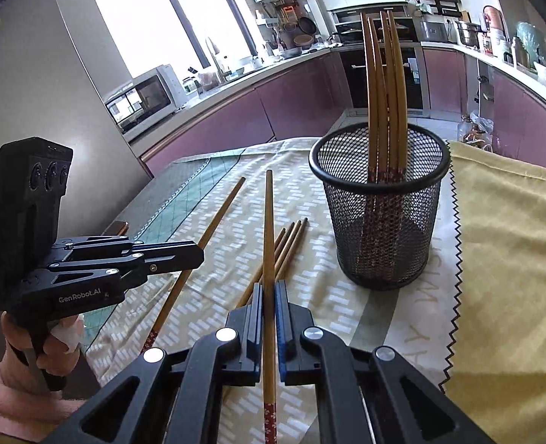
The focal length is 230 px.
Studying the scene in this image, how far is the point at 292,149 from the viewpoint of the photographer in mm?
363

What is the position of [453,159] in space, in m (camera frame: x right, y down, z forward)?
(0.228, -0.081, 0.221)

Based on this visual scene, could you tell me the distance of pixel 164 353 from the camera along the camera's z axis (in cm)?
6.4

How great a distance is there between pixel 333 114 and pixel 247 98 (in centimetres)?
124.0

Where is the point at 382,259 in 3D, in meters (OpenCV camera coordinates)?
(0.072, 0.024, 0.140)

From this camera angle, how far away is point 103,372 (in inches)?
6.62

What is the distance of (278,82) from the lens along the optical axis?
1254 mm

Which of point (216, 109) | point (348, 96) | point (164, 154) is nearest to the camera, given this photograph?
point (164, 154)

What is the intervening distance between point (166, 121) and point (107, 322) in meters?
0.763

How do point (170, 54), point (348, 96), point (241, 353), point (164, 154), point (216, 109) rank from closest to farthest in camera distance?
point (241, 353)
point (164, 154)
point (216, 109)
point (170, 54)
point (348, 96)

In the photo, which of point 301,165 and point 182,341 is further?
point 301,165

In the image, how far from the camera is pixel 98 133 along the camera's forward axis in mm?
475

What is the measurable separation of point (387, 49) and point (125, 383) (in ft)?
0.755

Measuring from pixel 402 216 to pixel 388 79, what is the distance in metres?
0.100

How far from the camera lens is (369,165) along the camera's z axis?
15.1 centimetres

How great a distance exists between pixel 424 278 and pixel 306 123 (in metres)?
1.633

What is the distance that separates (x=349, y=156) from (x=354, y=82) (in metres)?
2.360

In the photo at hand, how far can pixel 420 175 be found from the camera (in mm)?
136

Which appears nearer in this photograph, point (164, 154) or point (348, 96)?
point (164, 154)

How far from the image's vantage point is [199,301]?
21.2 cm

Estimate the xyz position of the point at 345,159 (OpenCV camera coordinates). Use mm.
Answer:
(53, -46, 161)

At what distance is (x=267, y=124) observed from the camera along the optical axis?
1.217 meters

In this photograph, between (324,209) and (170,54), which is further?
(170,54)
